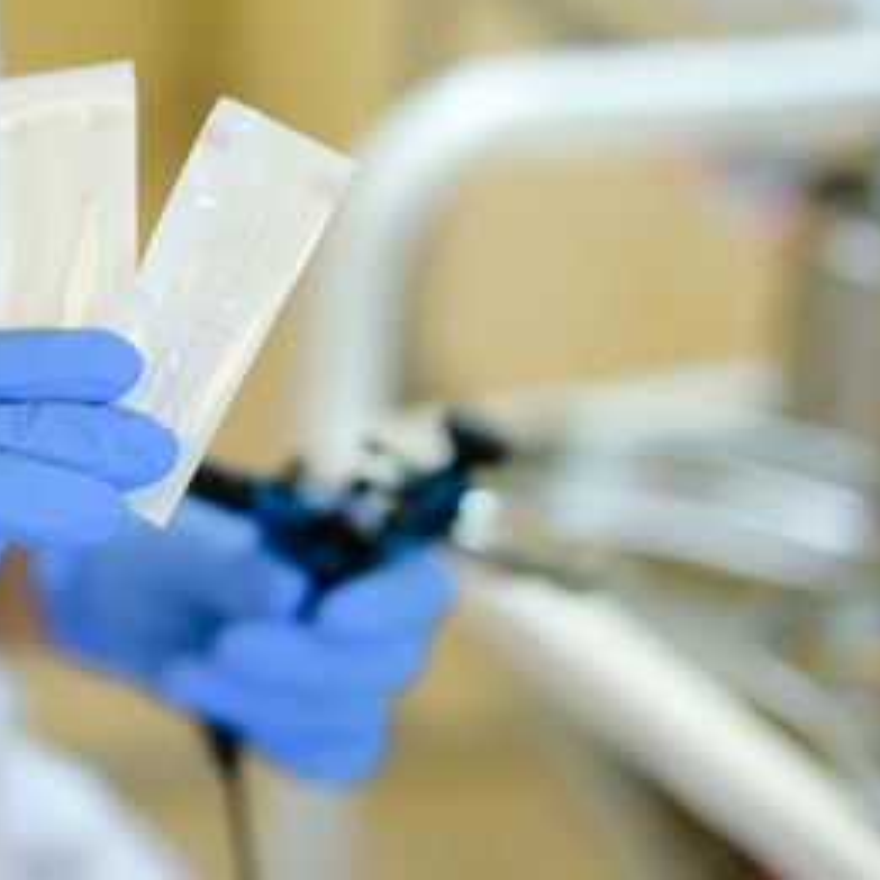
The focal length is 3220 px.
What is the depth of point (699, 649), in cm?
111.5
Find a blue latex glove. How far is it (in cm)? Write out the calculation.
Location: (247, 635)
Opposite edges: (35, 571), (406, 682)
Size in pixels = sqrt((406 - 35)**2 + (682 - 571)**2) = 387 px
True size ~ 11.8 cm
Distance = focal length * true size / size in pixels = 3220 * 11.8 / 387 = 98.2 cm
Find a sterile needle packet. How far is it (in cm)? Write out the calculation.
Location: (220, 274)
Opposite edges: (139, 514), (278, 123)
Size in pixels = sqrt((278 - 139)**2 + (514 - 123)**2) = 415 px
True size ~ 10.1 cm
Distance = focal length * true size / size in pixels = 3220 * 10.1 / 415 = 78.4 cm
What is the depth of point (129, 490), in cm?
78.0
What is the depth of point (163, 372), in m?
0.79
